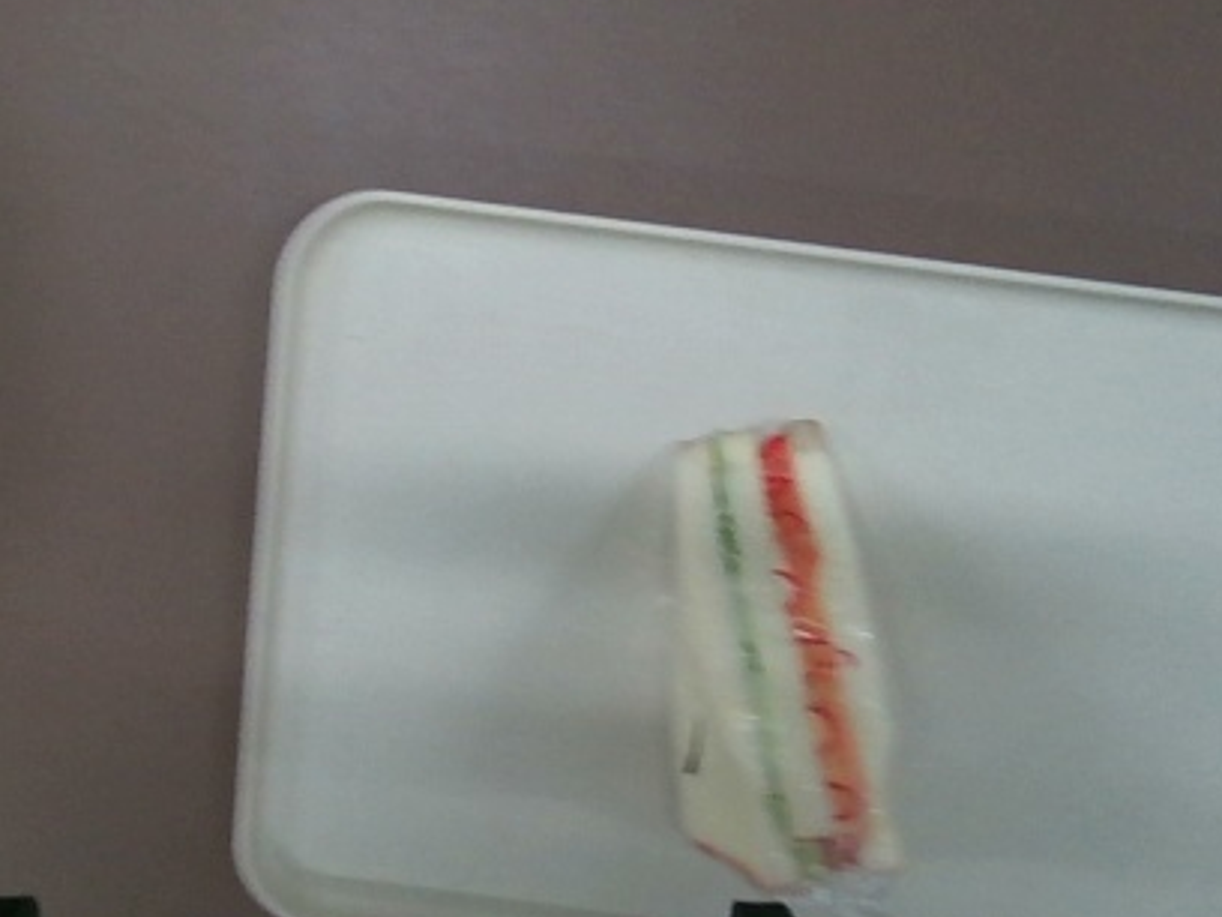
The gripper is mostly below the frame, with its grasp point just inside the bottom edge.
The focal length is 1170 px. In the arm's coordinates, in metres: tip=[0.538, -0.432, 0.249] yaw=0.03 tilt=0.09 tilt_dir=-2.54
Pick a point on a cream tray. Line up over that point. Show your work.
Cream tray: at (474, 561)
Where the gripper would land: (494, 545)
Gap right in the picture ≈ -0.007 m
Gap up in the picture ≈ -0.006 m
Picture right, in the arm's axes = (cos(yaw), sin(yaw)) = (cos(0.03), sin(0.03)) = (1.000, 0.030)
Picture up, in the arm's axes = (-sin(yaw), cos(yaw)) = (-0.030, 1.000)
Move = gap right × picture right + gap up × picture up = -0.007 × (1.000, 0.030) + (-0.006) × (-0.030, 1.000) = (-0.007, -0.006) m
Target = tip + move = (0.538, -0.432) + (-0.007, -0.006) = (0.531, -0.438) m
Length of the move = √((-0.007)² + (-0.006)²) = 0.009 m
Lined up to begin with (within 0.02 m)? 0.009 < 0.02, so yes
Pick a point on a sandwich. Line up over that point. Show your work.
Sandwich: at (789, 663)
Where the gripper would land: (494, 545)
Gap right in the picture ≈ 0.093 m
Gap up in the picture ≈ -0.026 m
Picture right, in the arm's axes = (cos(yaw), sin(yaw)) = (cos(0.03), sin(0.03)) = (1.000, 0.030)
Picture up, in the arm's axes = (-sin(yaw), cos(yaw)) = (-0.030, 1.000)
Move = gap right × picture right + gap up × picture up = 0.093 × (1.000, 0.030) + (-0.026) × (-0.030, 1.000) = (0.094, -0.023) m
Target = tip + move = (0.538, -0.432) + (0.094, -0.023) = (0.632, -0.455) m
Length of the move = √(0.094² + (-0.023)²) = 0.097 m
Lined up to begin with (within 0.02 m)? 0.097 ≥ 0.02, so no
